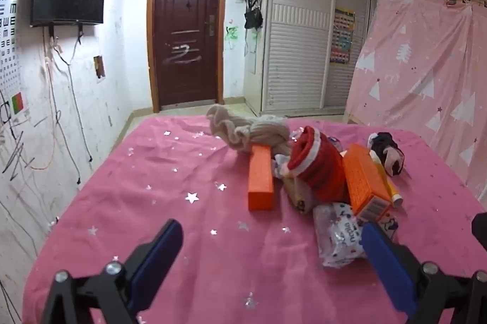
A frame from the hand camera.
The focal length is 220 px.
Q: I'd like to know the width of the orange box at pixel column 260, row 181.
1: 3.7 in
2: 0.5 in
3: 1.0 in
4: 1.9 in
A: 3
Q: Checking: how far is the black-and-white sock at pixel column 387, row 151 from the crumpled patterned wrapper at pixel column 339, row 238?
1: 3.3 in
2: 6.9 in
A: 2
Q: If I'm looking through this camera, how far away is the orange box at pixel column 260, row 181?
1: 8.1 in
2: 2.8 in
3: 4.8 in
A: 1
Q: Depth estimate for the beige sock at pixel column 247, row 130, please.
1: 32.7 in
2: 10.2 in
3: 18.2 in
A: 2
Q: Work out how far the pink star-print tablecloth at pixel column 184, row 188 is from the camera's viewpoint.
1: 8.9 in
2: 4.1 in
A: 1
